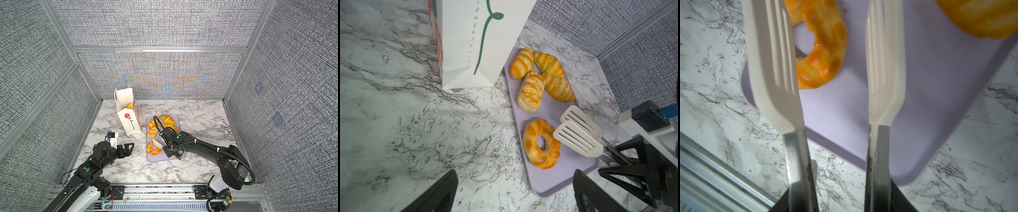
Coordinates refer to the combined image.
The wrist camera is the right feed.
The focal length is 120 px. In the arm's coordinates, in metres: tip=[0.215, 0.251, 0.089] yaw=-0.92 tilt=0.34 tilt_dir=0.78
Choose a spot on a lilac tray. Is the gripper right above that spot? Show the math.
Lilac tray: pixel (844, 110)
Spot straight below the gripper: (845, 132)
Error right in the image ≈ -0.001 m
Error up in the image ≈ 0.030 m
Image right, in the arm's axes = (cos(yaw), sin(yaw)) = (cos(-0.92), sin(-0.92)) = (0.606, -0.796)
Image up, in the arm's axes = (-sin(yaw), cos(yaw)) = (0.796, 0.606)
Move = error right × image right + error up × image up = -0.001 × (0.606, -0.796) + 0.030 × (0.796, 0.606) = (0.023, 0.019) m
Target = tip + move = (0.215, 0.251) + (0.023, 0.019) = (0.238, 0.270) m
Distance to move = √(0.023² + 0.019²) = 0.030 m
Lined up (within 0.02 m)? 0.030 ≥ 0.02, so no
